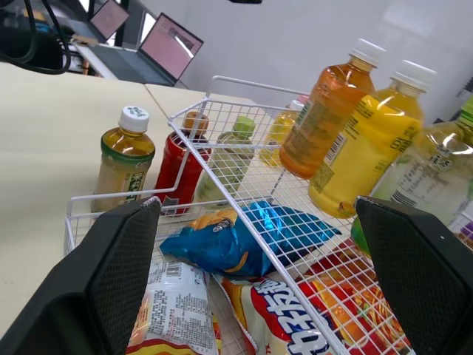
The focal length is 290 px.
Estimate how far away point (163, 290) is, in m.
0.271
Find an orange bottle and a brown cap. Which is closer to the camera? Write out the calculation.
Orange bottle: pixel (342, 84), depth ≈ 27.6 cm
Brown cap: pixel (202, 126), depth ≈ 32.3 cm
Compare the depths: 27.6 < 32.3
Closer: orange bottle
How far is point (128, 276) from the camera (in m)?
0.073
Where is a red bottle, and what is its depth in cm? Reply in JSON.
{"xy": [174, 148], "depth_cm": 36.0}
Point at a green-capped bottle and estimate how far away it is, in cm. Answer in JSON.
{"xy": [429, 179], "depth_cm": 21.2}
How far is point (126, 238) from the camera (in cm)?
7.2
